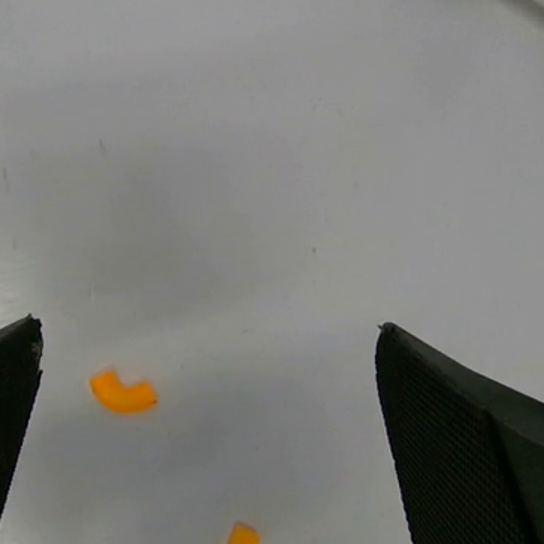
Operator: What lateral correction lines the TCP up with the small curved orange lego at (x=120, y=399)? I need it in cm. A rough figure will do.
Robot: left: 6
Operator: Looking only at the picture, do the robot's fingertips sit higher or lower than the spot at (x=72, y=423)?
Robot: higher
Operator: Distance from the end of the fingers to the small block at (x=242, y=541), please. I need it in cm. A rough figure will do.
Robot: 27
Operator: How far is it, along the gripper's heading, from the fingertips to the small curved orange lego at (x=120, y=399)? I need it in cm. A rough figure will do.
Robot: 8
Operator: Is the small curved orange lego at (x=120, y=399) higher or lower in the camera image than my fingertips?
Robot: lower
